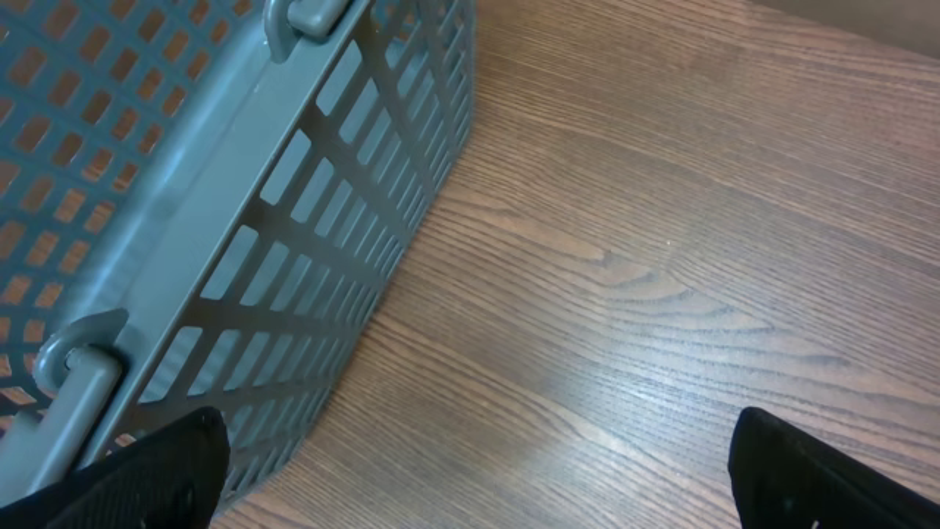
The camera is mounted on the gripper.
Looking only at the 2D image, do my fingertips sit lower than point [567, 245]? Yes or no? Yes.
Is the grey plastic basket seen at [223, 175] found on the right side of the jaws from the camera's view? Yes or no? No.
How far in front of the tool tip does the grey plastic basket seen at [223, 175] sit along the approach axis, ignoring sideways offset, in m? 0.055 m.
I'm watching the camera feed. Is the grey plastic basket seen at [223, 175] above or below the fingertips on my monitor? Above.
